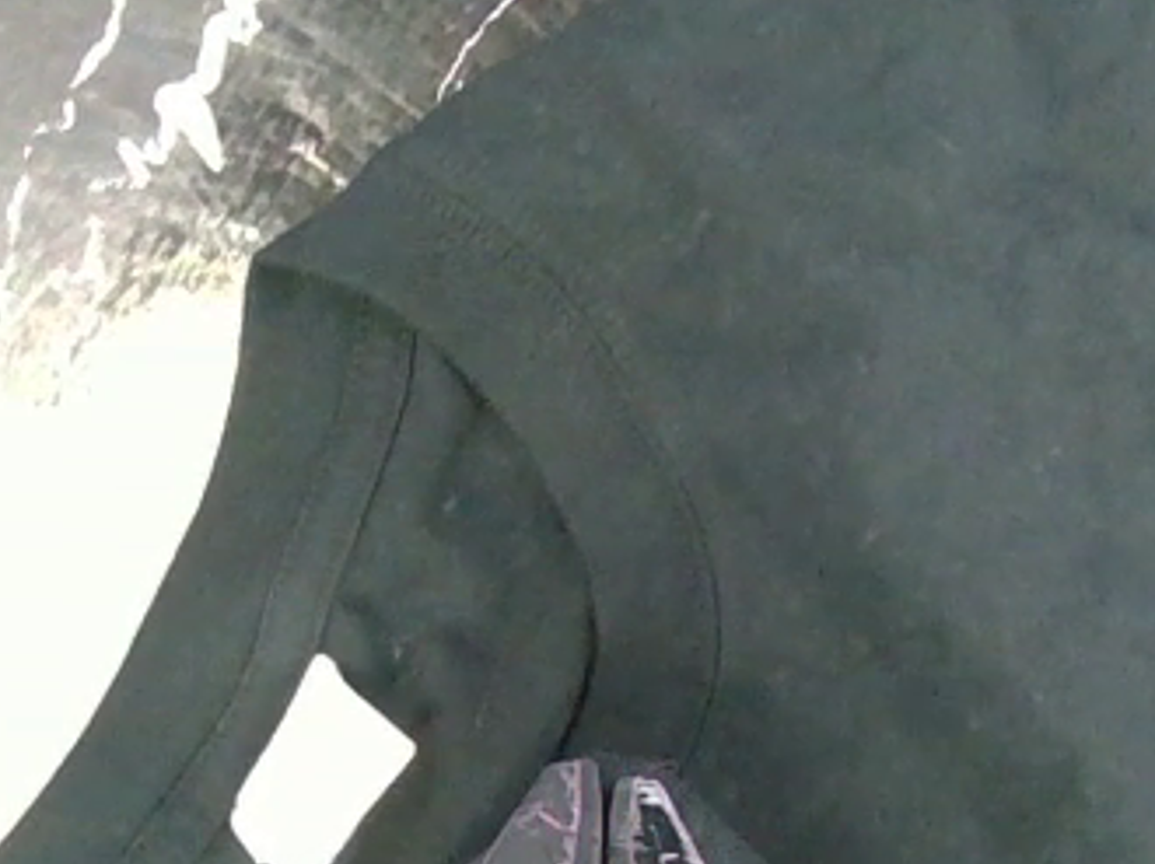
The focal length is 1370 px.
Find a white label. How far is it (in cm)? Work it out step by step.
Location: (330, 764)
Edge pixels: (252, 857), (367, 703)
Size in the image = √((367 − 252)² + (857 − 703)²) = 192 px
True size ≈ 3.5 cm
Depth = focal length × true size ÷ size in the image = 1370 × 3.5 ÷ 192 = 25.0 cm
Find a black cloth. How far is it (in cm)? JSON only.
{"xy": [1062, 348], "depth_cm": 23.7}
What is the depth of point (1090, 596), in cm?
24.8
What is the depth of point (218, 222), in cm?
21.7
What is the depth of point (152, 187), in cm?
21.5
